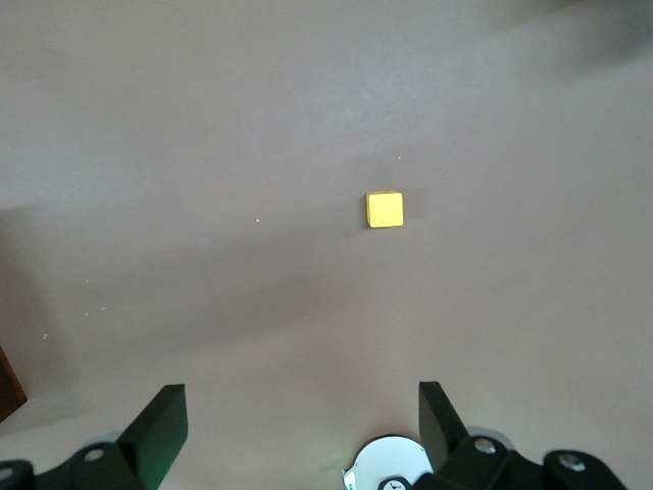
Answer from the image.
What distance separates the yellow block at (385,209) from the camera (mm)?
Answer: ~591 mm
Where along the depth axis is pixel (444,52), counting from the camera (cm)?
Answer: ~58.3 cm
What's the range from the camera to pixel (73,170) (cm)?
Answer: ~62.7 cm
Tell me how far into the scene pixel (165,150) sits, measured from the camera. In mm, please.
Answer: ~619 mm
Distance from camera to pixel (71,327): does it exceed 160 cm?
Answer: No
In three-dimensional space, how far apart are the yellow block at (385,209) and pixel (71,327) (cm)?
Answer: ~58.1 cm
